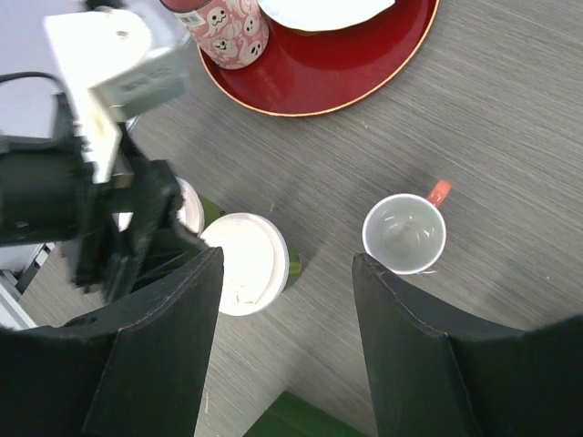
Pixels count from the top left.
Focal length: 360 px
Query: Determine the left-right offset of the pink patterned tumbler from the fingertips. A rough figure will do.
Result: That's 3 inches left.
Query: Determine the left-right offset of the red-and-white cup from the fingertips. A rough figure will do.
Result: That's 4 inches right.
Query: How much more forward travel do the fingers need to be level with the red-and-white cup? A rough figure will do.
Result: 5 inches or so.
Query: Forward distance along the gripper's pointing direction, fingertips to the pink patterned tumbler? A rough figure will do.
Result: That'd be 13 inches.
